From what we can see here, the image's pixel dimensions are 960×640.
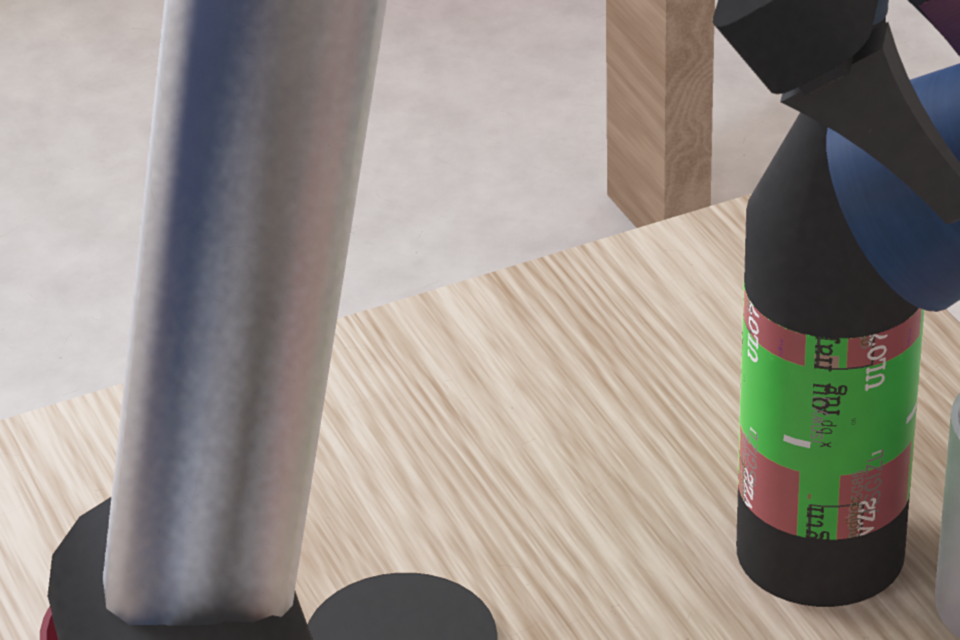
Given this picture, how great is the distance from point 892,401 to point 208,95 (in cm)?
45.1

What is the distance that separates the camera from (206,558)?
92.3 cm

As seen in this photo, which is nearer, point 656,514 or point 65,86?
point 656,514

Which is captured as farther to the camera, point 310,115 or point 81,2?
point 81,2

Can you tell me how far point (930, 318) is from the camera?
141.4cm

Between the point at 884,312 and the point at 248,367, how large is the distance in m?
0.365

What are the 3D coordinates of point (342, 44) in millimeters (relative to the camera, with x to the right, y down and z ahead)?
(-40, -80, 824)

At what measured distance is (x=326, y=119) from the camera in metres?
0.837

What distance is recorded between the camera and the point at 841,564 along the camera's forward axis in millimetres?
1236

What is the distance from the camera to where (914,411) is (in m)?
1.214

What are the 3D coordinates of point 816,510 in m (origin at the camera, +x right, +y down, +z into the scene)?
(0.145, 0.082, 1.217)

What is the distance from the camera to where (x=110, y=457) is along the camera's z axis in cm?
134.9

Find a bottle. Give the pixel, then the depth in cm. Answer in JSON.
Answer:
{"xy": [821, 391], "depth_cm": 117.8}

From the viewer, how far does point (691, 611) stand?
1.251 m

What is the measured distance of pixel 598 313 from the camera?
142.6 cm

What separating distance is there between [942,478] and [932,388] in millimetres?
67

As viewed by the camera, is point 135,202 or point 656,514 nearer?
point 656,514

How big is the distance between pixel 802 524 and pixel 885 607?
6.1 cm
